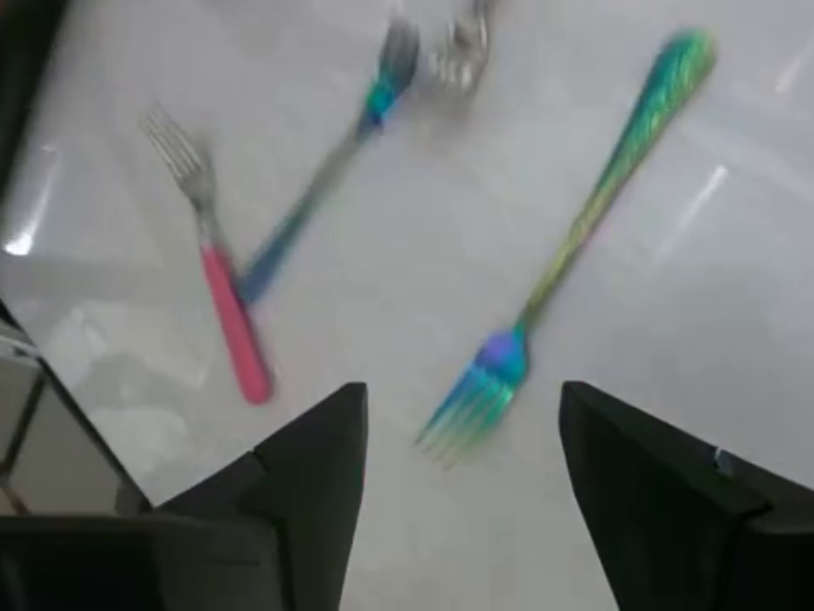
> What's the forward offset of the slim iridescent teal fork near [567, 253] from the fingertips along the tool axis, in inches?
5.2 inches
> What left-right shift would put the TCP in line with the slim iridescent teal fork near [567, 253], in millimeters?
57 millimeters to the right
